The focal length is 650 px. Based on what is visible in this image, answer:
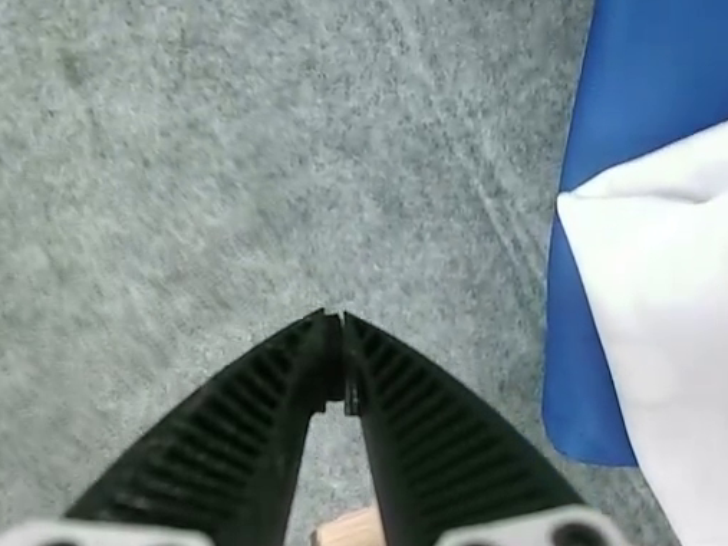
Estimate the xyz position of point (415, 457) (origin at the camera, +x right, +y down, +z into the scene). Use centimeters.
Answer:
(0.8, 2.7, 9.6)

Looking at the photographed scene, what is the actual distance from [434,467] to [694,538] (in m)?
0.131

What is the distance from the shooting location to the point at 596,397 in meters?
0.181

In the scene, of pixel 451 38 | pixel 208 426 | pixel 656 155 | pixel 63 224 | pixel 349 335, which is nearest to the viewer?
pixel 208 426

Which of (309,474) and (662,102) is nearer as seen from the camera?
(662,102)

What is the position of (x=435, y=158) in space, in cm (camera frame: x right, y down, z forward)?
(2.2, -3.6, 20.1)

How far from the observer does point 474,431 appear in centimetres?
10.0

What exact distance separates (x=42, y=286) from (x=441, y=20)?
164 mm

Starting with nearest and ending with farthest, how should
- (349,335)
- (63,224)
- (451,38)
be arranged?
(349,335), (451,38), (63,224)

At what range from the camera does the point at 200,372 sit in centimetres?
23.8

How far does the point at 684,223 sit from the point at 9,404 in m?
0.241

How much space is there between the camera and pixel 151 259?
226 millimetres

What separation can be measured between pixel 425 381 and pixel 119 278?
15.2 cm

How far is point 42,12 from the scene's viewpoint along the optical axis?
8.04 inches

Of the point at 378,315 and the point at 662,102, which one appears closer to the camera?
the point at 662,102

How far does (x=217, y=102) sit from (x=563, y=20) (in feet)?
0.353

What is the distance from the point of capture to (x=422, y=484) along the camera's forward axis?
3.60 inches

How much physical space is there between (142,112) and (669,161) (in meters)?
0.156

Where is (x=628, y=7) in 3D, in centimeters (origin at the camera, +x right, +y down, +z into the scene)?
(6.7, -6.7, 16.1)

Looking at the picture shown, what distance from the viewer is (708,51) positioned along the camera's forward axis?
6.24 inches

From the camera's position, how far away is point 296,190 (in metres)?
0.210

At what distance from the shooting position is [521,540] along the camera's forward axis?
7.9cm
